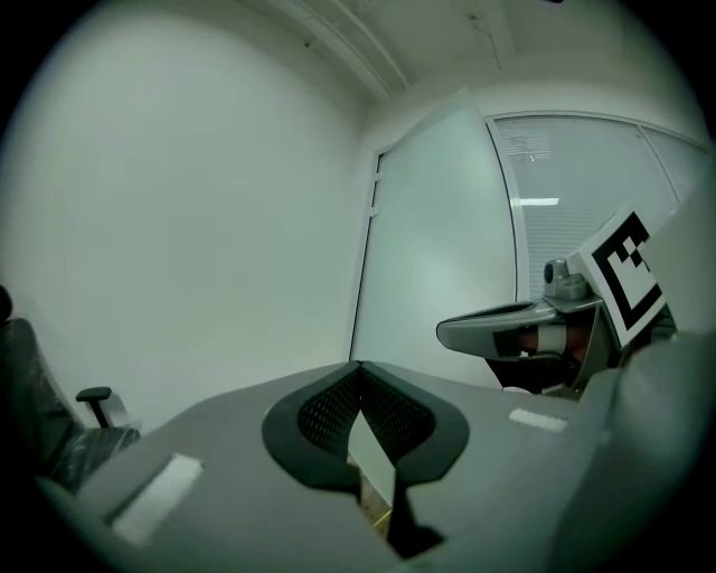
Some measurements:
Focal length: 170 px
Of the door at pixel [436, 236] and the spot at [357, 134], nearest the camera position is the door at pixel [436, 236].
